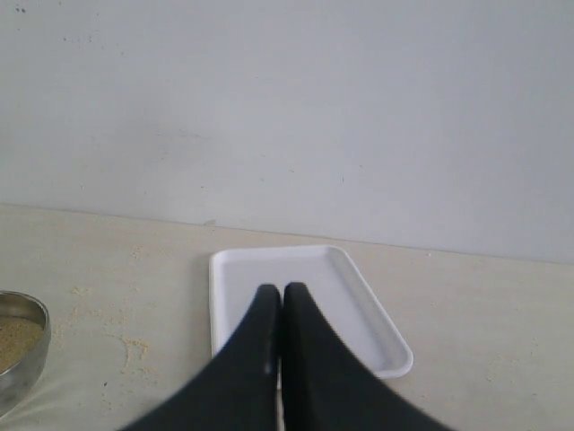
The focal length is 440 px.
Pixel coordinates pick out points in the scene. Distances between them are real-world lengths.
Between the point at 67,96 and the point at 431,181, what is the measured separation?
556 mm

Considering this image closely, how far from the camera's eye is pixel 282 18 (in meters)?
0.579

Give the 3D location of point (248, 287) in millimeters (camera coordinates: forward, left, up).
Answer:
(562, 46, -115)

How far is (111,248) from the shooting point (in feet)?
2.114

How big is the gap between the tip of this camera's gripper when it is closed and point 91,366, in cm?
37.9

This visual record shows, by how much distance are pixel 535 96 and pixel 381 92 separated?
19.5 cm

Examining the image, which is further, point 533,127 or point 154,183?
point 154,183

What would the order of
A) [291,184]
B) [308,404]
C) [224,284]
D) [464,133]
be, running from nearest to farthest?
[308,404], [224,284], [464,133], [291,184]

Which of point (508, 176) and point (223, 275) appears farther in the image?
point (508, 176)

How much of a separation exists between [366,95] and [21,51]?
0.502 meters

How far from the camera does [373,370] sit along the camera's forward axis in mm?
437

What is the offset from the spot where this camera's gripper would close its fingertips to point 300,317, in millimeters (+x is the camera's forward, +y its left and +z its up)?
(-25, -4, 6)

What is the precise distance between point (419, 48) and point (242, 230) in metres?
0.376

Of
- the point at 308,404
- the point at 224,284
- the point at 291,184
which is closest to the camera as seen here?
the point at 308,404

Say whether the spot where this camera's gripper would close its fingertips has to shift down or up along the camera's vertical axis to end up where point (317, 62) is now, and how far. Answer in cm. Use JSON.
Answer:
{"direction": "up", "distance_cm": 21.3}

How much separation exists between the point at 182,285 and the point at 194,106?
25.9 cm

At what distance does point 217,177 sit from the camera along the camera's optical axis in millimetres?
692

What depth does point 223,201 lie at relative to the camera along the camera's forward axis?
708mm

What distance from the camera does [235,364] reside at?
78mm

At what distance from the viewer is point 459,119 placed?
1.978ft

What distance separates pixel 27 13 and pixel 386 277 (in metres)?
0.621

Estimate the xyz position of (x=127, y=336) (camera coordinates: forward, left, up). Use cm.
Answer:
(46.9, 16.5, -14.7)

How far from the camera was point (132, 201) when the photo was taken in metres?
0.733

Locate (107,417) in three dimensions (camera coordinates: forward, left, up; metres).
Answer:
(0.373, 0.148, -0.184)

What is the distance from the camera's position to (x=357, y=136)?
0.633 metres

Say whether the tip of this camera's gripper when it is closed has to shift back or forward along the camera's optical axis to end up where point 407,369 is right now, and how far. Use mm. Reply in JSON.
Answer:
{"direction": "forward", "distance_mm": 310}

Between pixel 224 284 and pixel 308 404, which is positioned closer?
pixel 308 404
